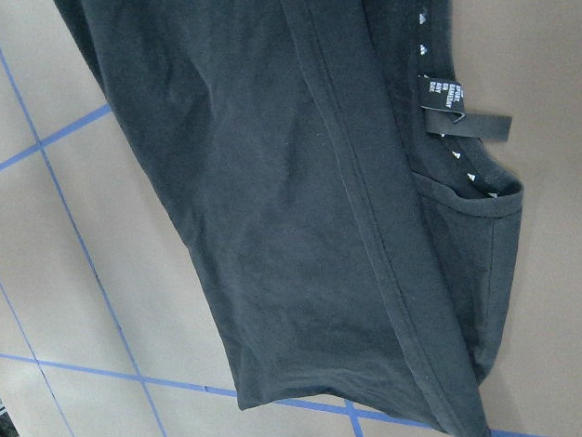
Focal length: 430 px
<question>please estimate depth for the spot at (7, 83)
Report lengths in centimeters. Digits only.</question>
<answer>61.7</answer>
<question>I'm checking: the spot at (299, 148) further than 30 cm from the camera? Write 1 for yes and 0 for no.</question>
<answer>1</answer>
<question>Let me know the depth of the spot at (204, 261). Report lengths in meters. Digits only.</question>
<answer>0.497</answer>
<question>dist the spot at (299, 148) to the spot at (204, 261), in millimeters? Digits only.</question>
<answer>196</answer>
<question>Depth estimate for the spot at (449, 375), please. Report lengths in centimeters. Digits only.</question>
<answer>36.4</answer>
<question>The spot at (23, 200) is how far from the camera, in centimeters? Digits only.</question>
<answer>71.3</answer>
